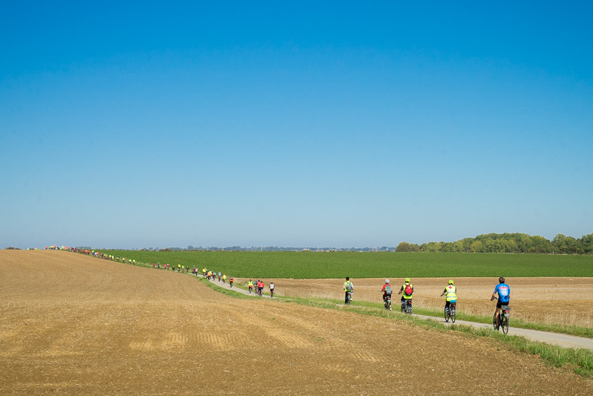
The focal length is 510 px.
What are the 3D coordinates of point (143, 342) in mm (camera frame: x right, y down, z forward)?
(-4582, 4317, 15487)

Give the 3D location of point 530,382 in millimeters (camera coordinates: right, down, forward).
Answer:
(4788, 3789, 10706)

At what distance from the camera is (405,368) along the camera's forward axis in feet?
39.8

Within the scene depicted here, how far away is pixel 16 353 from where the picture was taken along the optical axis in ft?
44.1

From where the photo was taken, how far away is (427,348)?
47.5 ft

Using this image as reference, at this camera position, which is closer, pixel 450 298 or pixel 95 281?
pixel 450 298

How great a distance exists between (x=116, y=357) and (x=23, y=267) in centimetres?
6029

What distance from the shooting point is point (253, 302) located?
29287 millimetres

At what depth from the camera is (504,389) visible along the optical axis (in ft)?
33.6

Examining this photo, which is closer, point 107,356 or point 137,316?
point 107,356

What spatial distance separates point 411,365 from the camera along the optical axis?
12.4m

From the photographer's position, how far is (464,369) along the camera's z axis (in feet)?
39.3

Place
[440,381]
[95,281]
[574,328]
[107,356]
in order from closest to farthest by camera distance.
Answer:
[440,381] < [107,356] < [574,328] < [95,281]

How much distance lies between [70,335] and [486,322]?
14623mm

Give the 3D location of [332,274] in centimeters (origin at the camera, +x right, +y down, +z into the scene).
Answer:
(511, 1079, 7288)

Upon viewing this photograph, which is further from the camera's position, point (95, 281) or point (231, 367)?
point (95, 281)

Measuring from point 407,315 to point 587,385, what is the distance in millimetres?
11331

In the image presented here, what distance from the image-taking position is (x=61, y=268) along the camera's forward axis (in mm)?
67003

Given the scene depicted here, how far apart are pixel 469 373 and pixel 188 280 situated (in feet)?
155

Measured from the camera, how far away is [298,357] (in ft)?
44.2

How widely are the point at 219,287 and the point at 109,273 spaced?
23193 mm

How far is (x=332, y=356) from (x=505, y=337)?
5543 millimetres

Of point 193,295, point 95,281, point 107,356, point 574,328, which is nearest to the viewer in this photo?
point 107,356
